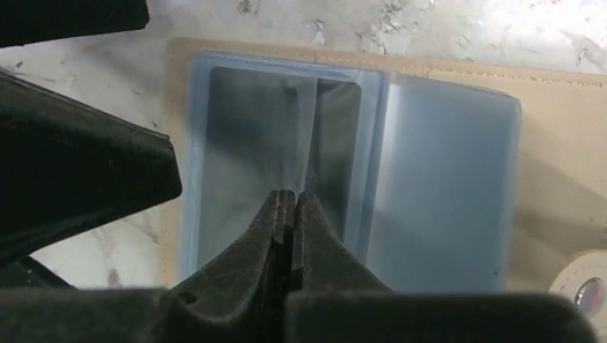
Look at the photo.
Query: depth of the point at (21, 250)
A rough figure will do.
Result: 10 cm
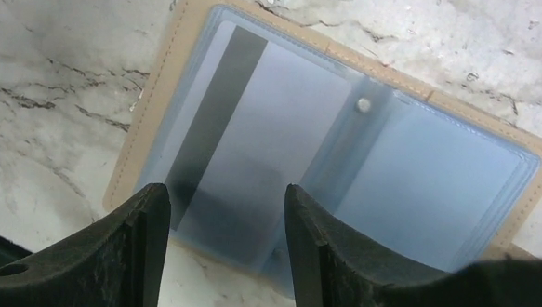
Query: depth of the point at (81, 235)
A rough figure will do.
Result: 9 cm
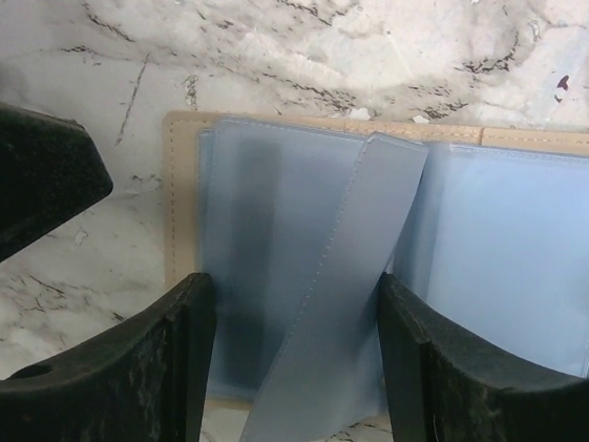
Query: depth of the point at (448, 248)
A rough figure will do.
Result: 14 cm
